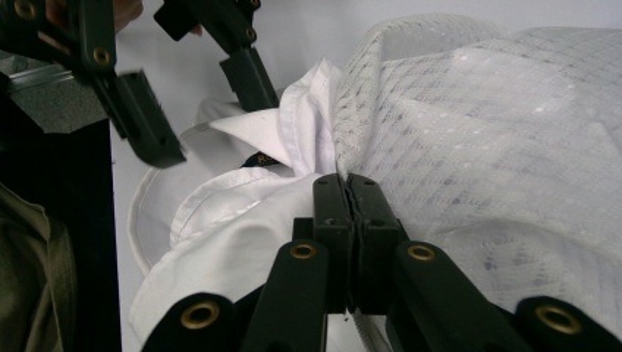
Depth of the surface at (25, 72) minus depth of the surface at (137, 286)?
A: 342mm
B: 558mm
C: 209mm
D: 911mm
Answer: D
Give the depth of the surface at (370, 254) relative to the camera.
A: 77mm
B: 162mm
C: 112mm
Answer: A
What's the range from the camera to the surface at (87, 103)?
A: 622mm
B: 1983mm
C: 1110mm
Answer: C
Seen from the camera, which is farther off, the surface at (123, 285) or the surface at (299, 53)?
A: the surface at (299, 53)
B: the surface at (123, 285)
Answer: A
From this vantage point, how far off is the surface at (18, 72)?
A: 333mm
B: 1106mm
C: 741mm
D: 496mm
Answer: B
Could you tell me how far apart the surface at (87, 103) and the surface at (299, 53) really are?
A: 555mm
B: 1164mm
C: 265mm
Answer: B
